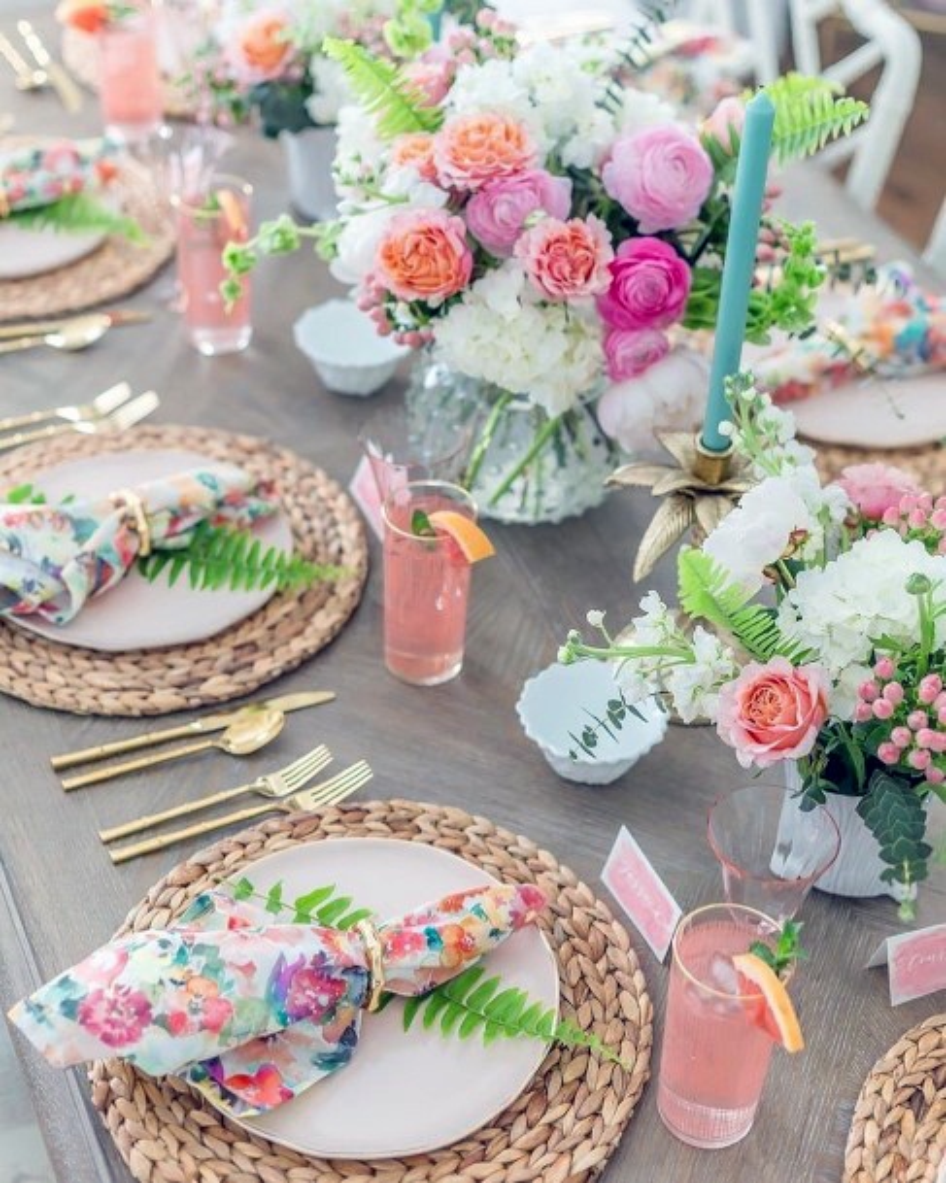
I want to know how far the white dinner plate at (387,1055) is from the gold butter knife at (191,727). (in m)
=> Between the white dinner plate at (387,1055) and the gold butter knife at (191,727), the distance is 0.34 metres.
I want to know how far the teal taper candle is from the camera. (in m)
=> The distance from the camera to the teal taper candle is 1.61 metres.
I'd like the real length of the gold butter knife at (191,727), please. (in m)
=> Measured along its longest side, the gold butter knife at (191,727) is about 0.22 metres.
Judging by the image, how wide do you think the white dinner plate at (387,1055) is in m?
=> The width of the white dinner plate at (387,1055) is 0.21 metres.
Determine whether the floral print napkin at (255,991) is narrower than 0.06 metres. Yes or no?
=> No
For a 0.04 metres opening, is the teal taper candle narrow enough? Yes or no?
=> Yes
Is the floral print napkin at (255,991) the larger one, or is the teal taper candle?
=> Size-wise, of the floral print napkin at (255,991) and the teal taper candle, the bigger one is the floral print napkin.
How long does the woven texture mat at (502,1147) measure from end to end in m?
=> The maximum extent of the woven texture mat at (502,1147) is roughly 0.36 metres.
